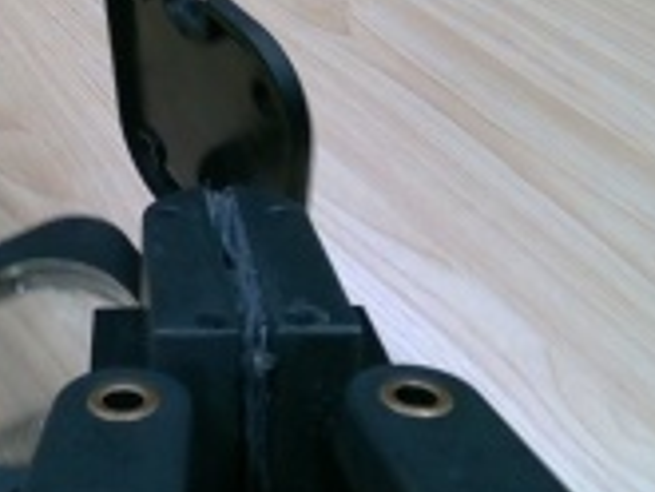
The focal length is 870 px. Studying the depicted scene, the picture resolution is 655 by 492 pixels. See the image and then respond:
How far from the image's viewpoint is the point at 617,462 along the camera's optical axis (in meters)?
0.288

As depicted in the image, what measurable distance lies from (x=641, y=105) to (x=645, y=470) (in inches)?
6.83

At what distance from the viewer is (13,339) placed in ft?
0.975

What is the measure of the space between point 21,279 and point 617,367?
19.9cm

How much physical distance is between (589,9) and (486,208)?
14.9cm

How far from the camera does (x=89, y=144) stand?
1.193ft

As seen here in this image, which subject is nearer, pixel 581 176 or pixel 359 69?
pixel 581 176

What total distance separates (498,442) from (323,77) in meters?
0.345

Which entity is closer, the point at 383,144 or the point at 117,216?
the point at 117,216

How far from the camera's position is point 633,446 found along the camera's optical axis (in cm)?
29.3

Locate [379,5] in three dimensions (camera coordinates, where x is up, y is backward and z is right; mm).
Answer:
(120, -440, 24)

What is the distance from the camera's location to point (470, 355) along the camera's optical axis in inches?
12.16

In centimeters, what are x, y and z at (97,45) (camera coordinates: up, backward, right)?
(9.9, -40.9, -11.3)

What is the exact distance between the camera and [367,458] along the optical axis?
0.069m

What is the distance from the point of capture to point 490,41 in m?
0.424

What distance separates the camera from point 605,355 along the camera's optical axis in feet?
1.030

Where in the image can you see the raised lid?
(208,89)

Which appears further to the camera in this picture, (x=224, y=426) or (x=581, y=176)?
(x=581, y=176)
